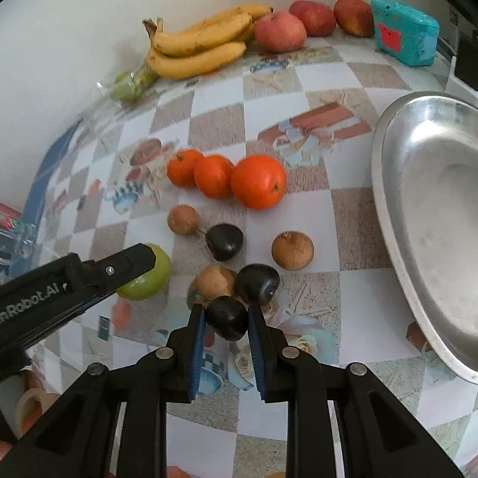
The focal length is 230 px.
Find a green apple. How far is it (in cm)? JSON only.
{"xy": [147, 279], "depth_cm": 14.5}
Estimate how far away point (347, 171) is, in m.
0.147
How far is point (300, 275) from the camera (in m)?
0.145
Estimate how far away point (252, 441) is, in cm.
12.2
